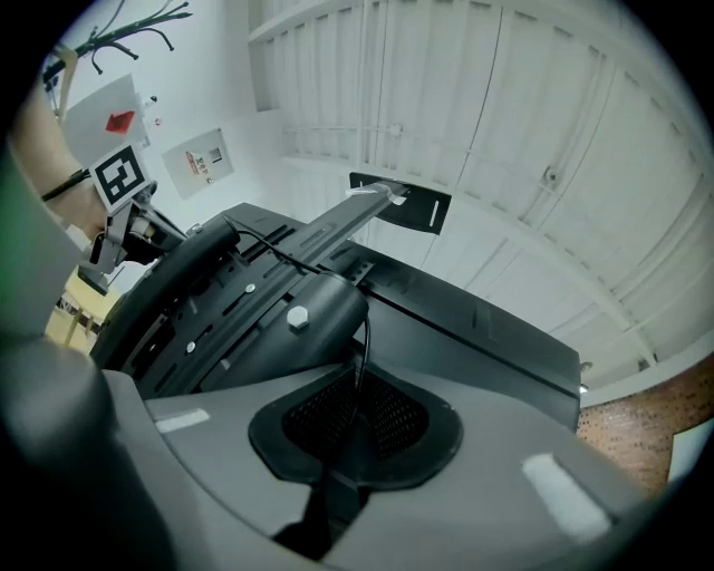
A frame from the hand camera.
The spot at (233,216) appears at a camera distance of 484 mm.
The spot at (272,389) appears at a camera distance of 68 mm.
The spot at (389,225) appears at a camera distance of 1759 mm.
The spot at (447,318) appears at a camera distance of 243 mm.
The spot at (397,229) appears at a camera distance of 1731 mm.
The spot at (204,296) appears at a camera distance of 167 mm.
